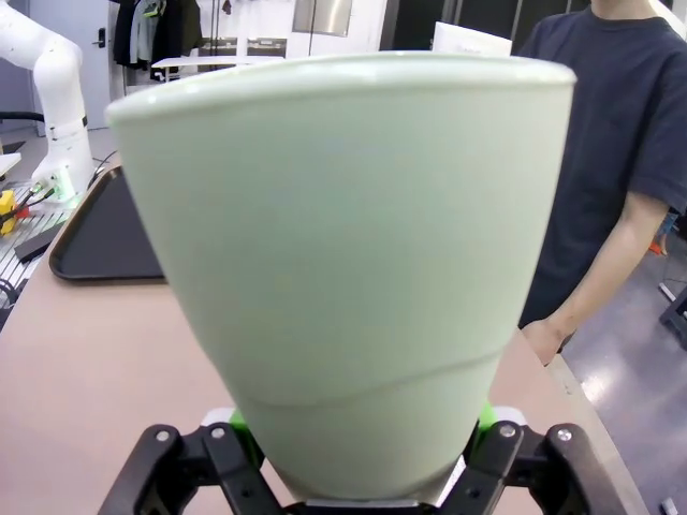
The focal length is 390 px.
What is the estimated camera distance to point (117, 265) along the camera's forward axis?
416mm

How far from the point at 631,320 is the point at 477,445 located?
249.6 cm

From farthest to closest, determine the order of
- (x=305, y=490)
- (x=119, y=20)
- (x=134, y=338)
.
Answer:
1. (x=119, y=20)
2. (x=134, y=338)
3. (x=305, y=490)

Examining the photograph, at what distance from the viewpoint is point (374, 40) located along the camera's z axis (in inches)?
150.93

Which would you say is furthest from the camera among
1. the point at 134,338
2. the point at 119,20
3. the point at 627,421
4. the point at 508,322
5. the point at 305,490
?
the point at 119,20

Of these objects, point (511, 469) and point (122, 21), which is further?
point (122, 21)

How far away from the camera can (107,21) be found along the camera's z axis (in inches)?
107.82

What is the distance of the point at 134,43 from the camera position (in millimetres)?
2973

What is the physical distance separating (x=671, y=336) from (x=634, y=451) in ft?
3.647

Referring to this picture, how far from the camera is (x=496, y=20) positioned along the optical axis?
402.5 centimetres

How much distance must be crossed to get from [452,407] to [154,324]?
0.354 meters

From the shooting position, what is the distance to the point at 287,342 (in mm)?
61

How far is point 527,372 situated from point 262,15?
4.079 metres

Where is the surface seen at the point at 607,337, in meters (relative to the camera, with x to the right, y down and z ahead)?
(1.431, 0.391, 1.751)

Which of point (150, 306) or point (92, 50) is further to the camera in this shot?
point (92, 50)

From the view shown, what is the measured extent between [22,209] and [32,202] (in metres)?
0.035

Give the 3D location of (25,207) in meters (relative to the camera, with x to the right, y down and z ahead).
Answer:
(-0.758, -0.138, 0.684)

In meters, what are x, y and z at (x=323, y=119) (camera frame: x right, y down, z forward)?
(-0.002, -0.016, 0.041)

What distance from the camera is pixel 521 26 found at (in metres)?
4.078

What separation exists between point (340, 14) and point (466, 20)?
1.636 meters

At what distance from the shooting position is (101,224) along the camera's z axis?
0.483 metres

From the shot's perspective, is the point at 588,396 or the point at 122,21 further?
the point at 122,21

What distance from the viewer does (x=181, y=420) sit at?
0.917 feet
